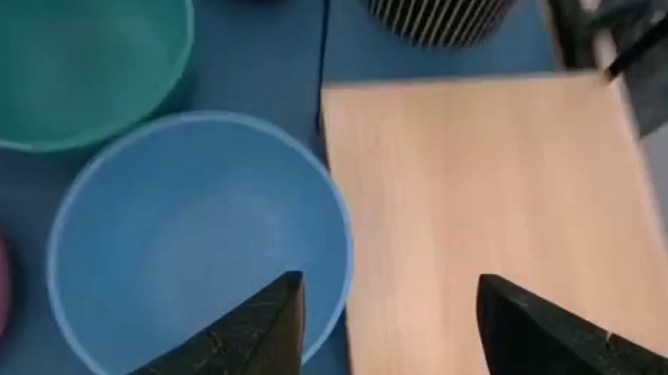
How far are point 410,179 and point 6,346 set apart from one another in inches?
10.24

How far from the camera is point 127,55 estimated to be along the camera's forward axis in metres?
0.340

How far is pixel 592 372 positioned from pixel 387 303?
0.204 m

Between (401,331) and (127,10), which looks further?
(127,10)

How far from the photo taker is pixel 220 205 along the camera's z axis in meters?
0.312

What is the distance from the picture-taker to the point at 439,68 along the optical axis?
36.2 cm

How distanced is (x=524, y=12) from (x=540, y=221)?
7.49 inches

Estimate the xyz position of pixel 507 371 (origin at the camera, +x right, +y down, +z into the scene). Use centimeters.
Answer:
(3.3, 3.5, 8.5)

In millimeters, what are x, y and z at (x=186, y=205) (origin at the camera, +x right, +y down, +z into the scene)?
(-96, 12, 308)

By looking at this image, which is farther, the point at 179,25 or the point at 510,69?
the point at 510,69

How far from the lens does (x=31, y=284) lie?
28.5 cm

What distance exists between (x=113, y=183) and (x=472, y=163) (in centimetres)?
21.4

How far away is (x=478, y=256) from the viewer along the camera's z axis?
0.275 metres

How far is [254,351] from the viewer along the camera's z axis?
0.221 ft

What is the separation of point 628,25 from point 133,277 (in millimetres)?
402

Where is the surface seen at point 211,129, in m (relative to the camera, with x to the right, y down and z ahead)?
(-0.070, -0.033, 0.269)

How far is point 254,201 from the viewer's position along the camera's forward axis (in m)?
0.314

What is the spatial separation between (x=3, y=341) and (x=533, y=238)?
1.061 feet

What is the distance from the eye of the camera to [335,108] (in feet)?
0.966

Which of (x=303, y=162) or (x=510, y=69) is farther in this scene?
(x=510, y=69)

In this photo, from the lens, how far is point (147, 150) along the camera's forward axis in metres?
0.266
